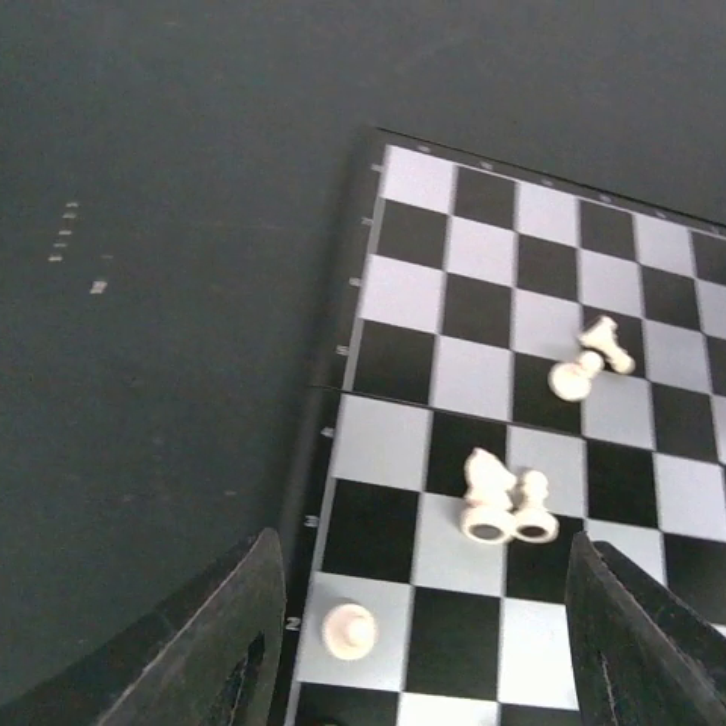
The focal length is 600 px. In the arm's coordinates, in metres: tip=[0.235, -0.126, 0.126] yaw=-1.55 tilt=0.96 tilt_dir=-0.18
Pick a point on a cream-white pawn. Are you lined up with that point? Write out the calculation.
Cream-white pawn: pixel (350, 631)
Going straight down, the gripper lands at: (340, 621)
Error right in the image ≈ 0.003 m
Error up in the image ≈ -0.003 m
Image right, in the arm's axes = (cos(yaw), sin(yaw)) = (cos(-1.55), sin(-1.55)) = (0.021, -1.000)
Image up, in the arm's axes = (-sin(yaw), cos(yaw)) = (1.000, 0.021)
Move = error right × image right + error up × image up = 0.003 × (0.021, -1.000) + (-0.003) × (1.000, 0.021) = (-0.003, -0.003) m
Target = tip + move = (0.235, -0.126) + (-0.003, -0.003) = (0.232, -0.129) m
Length of the move = √((-0.003)² + (-0.003)²) = 0.004 m
Lined up (within 0.02 m)? 0.004 < 0.02, so yes
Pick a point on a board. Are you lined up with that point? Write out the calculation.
Board: pixel (477, 263)
Going straight down, the gripper lands at: (340, 621)
Error right in the image ≈ 0.049 m
Error up in the image ≈ 0.145 m
Image right, in the arm's axes = (cos(yaw), sin(yaw)) = (cos(-1.55), sin(-1.55)) = (0.021, -1.000)
Image up, in the arm's axes = (-sin(yaw), cos(yaw)) = (1.000, 0.021)
Move = error right × image right + error up × image up = 0.049 × (0.021, -1.000) + 0.145 × (1.000, 0.021) = (0.146, -0.046) m
Target = tip + move = (0.235, -0.126) + (0.146, -0.046) = (0.381, -0.172) m
Length of the move = √(0.146² + (-0.046)²) = 0.153 m
Lined up (within 0.02 m)? 0.153 ≥ 0.02, so no
